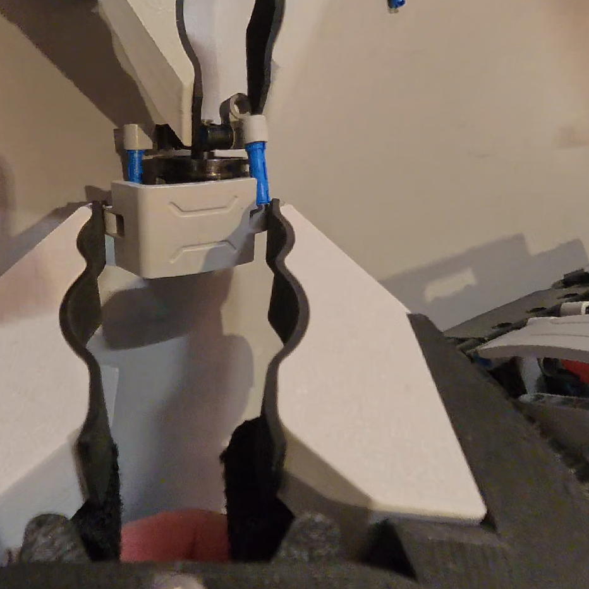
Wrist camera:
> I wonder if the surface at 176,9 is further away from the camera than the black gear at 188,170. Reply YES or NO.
NO
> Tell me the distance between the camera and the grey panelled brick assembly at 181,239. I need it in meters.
~0.128 meters
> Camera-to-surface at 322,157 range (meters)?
~0.195 meters
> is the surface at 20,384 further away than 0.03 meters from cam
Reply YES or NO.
YES
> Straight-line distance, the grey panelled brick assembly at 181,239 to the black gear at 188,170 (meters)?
~0.021 meters
